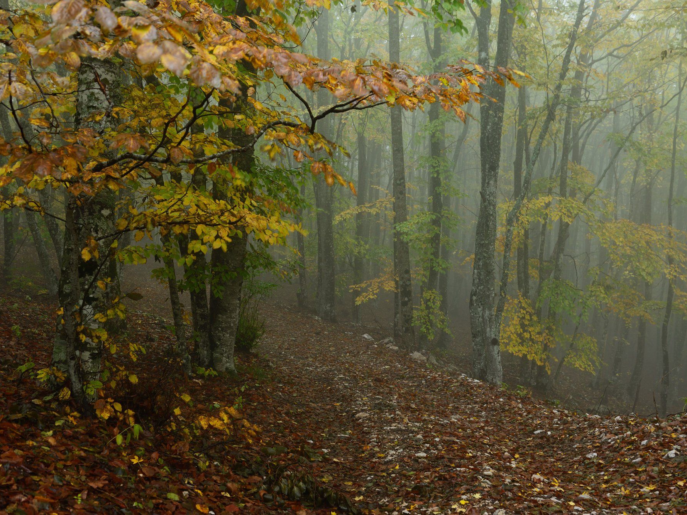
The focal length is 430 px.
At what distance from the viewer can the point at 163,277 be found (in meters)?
5.34

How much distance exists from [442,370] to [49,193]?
9.01 m

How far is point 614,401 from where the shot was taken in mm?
17254

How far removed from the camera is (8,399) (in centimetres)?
336

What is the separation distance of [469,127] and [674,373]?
1877cm

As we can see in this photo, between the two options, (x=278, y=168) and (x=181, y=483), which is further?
(x=278, y=168)

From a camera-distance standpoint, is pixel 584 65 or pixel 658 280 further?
pixel 658 280

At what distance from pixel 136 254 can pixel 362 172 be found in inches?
679

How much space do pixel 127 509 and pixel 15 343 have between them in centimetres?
360

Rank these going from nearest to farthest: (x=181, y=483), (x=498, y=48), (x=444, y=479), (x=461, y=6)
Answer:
(x=181, y=483), (x=444, y=479), (x=461, y=6), (x=498, y=48)

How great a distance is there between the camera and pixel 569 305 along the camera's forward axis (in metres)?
13.4

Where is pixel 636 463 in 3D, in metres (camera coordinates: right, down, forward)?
(3.08, 2.16, 4.55)

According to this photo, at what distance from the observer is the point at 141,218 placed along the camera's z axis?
3.44 m

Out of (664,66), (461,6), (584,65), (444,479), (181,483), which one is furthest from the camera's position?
(664,66)

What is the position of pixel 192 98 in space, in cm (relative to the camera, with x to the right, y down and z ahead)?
(-168, -177, 479)

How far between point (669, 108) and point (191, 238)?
119ft

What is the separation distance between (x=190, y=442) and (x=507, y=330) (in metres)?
11.4

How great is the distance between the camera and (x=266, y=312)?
50.9 ft

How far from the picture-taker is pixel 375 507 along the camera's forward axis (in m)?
3.82

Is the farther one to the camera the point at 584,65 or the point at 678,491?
the point at 584,65

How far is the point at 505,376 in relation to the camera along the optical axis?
50.9 feet

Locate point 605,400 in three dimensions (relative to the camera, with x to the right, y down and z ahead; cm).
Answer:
(1025, 559, 1694)

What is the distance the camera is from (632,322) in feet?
86.9
